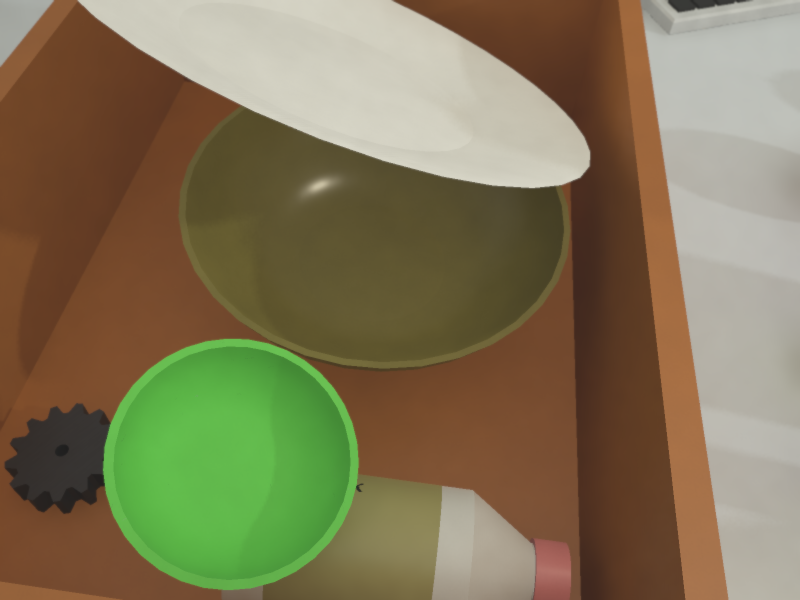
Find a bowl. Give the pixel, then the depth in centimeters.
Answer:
[230, 464], 26.4 centimeters

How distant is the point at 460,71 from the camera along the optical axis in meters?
0.40

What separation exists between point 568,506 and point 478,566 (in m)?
0.09

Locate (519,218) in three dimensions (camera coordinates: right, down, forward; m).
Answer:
(0.062, -0.043, 0.377)

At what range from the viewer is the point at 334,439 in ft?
0.88

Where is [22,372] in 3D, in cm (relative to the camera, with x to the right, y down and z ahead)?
(-18.8, 3.6, 35.9)

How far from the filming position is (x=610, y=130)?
1.202 ft

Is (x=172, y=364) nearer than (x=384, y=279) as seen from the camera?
Yes

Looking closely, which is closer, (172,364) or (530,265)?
(172,364)

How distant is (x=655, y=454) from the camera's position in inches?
9.27

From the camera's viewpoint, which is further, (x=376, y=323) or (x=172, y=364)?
(x=376, y=323)

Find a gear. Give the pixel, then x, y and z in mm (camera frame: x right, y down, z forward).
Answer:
(60, 459), at (-152, 72, 324)

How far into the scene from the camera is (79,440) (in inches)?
12.98

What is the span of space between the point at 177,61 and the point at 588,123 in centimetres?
26.7

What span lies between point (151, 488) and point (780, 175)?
17.41 inches

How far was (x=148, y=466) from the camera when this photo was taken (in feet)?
0.82

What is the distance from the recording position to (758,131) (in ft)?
1.69

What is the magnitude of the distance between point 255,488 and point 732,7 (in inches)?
21.85

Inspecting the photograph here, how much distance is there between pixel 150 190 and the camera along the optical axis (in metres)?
0.45
